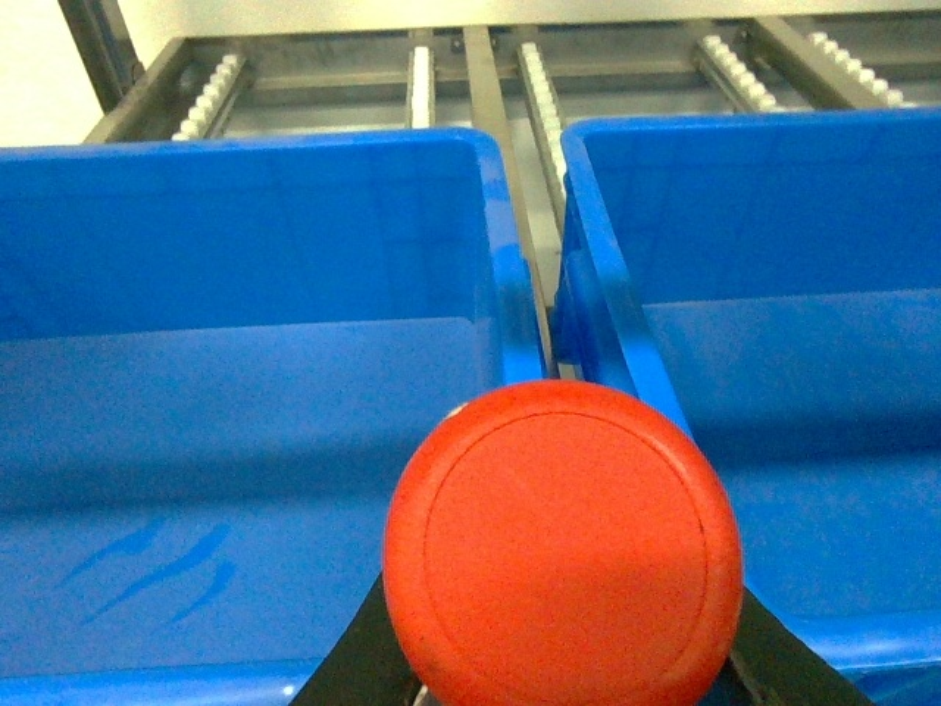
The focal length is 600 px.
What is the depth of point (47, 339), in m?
0.467
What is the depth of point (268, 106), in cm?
94.5
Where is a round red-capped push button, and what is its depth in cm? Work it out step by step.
Position in the image: (562, 567)
Endpoints: (384, 542), (740, 542)
Apparent size = 740 - 384 = 356 px
Real size ≈ 3.8 cm
Distance from the camera = focal length × real size / apparent size = 600 × 3.8 / 356 = 6.4 cm
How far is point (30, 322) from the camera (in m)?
0.454
